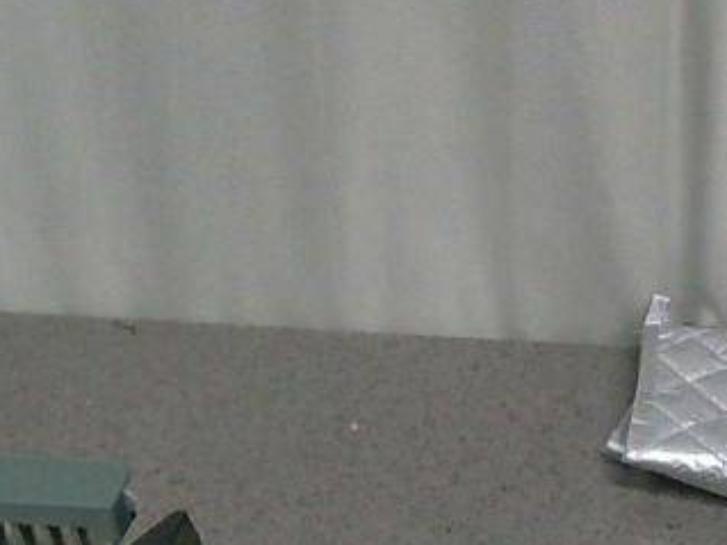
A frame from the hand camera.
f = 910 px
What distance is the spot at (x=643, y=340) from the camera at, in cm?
Approximately 56.7 cm.
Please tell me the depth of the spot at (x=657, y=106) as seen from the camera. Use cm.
The camera is 55.6 cm from the spot at (x=657, y=106).
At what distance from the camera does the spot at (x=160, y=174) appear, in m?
Looks like 0.642 m.
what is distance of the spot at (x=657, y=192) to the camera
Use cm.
It's about 58.0 cm away.
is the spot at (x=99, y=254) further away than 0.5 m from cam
yes
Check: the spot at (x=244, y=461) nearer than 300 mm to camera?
no
